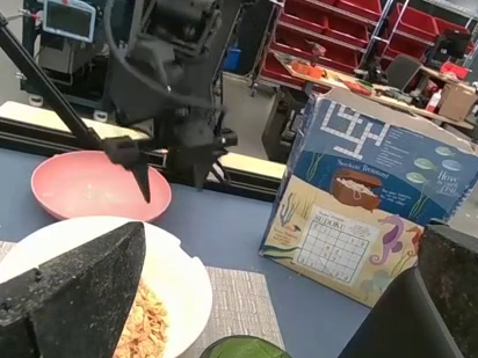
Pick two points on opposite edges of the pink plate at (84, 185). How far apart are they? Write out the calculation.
Physical size ≈ 18.7 cm
Edges: (31, 183), (169, 187)
Size in the image = √((169 - 31)² + (187 - 183)²) = 138 px
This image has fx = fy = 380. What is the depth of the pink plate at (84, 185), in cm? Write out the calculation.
Distance = focal length × physical size / size in the image = 380 × 18.7 / 138 = 51.5 cm
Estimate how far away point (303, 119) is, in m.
0.471
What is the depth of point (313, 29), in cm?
354.3
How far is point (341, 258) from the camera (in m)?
0.510
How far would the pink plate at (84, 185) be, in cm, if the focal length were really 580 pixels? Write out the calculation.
Distance = focal length × physical size / size in the image = 580 × 18.7 / 138 = 78.6 cm
